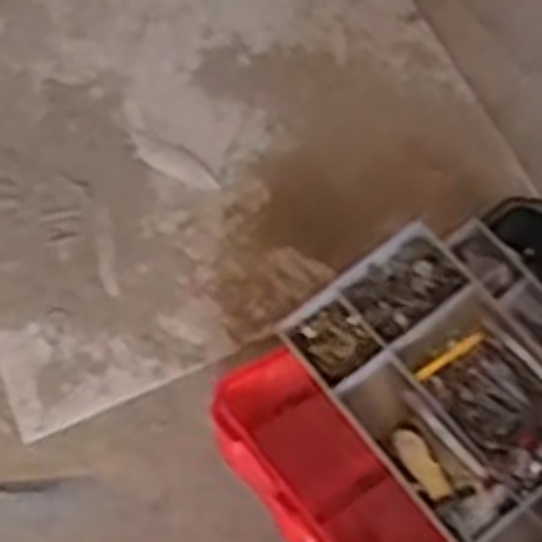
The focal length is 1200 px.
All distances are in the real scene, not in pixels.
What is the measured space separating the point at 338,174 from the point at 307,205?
63 mm

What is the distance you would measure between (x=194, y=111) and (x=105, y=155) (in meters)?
0.149

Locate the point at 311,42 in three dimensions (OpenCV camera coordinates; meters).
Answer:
(0.063, -0.355, 1.852)

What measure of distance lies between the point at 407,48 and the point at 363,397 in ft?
2.356

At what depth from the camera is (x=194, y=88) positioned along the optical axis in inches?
71.17

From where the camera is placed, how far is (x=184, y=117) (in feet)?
5.871

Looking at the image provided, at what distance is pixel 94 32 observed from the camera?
1868mm

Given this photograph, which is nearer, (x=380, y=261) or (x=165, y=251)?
(x=380, y=261)

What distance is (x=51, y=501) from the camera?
5.099 feet

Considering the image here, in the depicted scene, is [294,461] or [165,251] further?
[165,251]

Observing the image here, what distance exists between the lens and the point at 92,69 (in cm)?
183.6

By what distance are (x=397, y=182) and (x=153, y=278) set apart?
368 millimetres

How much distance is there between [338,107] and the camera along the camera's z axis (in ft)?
5.619

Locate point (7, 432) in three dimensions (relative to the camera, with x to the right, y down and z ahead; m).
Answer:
(-0.345, 0.211, 1.596)

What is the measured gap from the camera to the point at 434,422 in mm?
1251

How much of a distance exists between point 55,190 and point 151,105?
0.635 ft

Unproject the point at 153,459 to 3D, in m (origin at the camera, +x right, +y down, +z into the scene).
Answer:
(-0.154, 0.247, 1.593)

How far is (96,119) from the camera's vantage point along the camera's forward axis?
179.7 centimetres

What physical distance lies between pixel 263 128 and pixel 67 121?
11.69 inches

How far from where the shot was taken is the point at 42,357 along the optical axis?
1.637 meters
